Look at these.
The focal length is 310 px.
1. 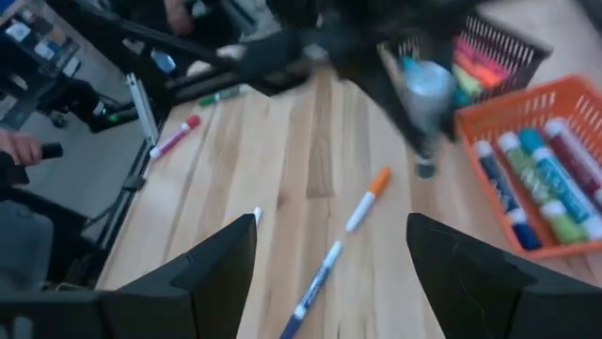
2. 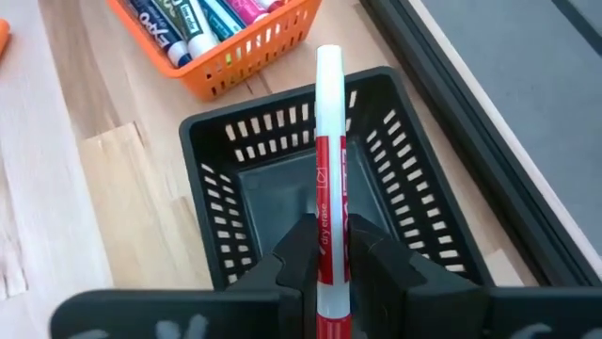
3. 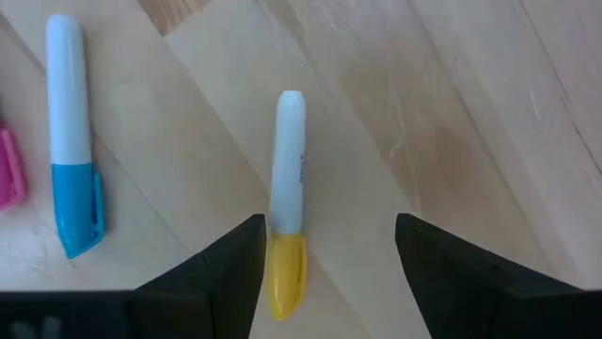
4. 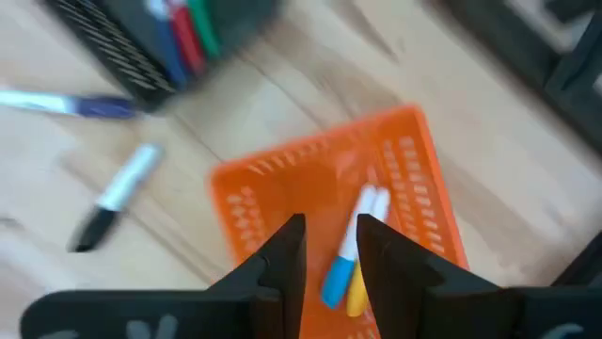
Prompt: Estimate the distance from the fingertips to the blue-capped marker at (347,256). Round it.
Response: 10 centimetres

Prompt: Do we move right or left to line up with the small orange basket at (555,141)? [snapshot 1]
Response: right

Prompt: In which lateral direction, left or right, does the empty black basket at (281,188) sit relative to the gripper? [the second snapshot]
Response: left

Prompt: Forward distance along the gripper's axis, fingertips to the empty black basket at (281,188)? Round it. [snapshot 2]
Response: 8 centimetres

